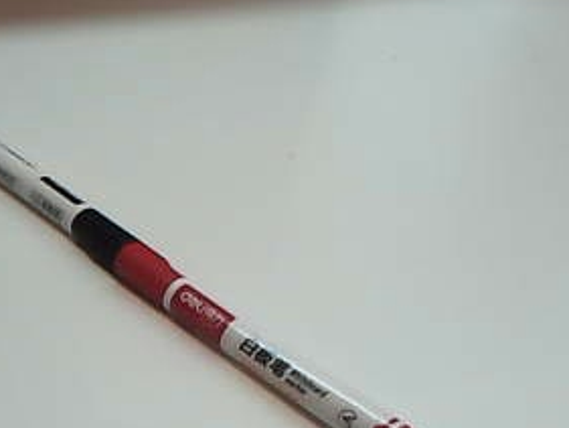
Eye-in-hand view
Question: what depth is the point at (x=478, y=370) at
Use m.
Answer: 0.356

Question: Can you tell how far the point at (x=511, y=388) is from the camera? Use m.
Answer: 0.348

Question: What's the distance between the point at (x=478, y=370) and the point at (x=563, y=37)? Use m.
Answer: 0.386

